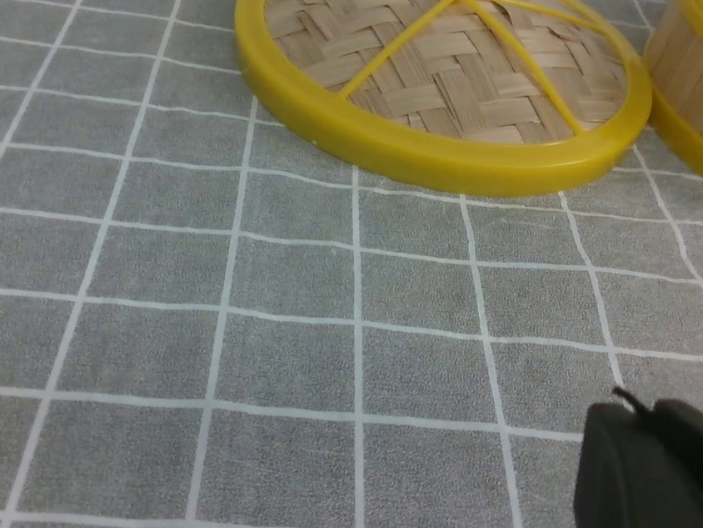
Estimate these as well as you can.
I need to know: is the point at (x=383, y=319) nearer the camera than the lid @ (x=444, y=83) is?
yes

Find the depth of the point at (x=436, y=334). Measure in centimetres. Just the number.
27.4

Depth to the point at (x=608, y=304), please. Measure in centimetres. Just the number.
30.1

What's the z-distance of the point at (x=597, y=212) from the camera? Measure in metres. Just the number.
0.342

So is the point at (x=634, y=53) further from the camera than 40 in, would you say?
no

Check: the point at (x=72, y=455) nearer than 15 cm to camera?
no

